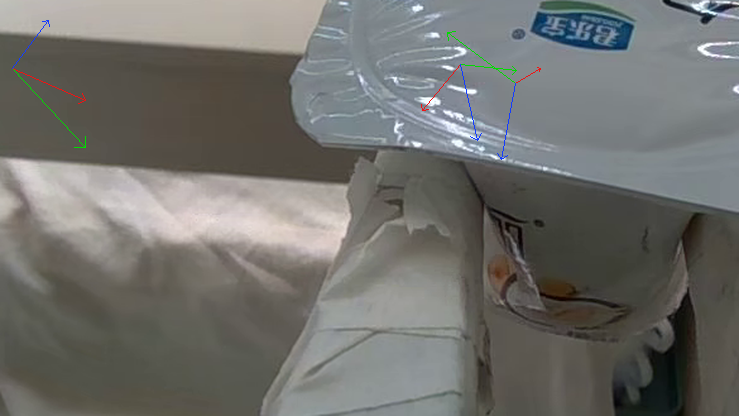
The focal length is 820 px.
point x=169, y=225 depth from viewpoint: 82 cm
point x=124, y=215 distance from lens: 83 cm
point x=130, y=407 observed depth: 88 cm
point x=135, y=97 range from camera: 49 cm
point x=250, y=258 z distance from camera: 80 cm
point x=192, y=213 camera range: 82 cm
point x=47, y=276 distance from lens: 85 cm
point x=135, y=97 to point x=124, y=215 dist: 36 cm
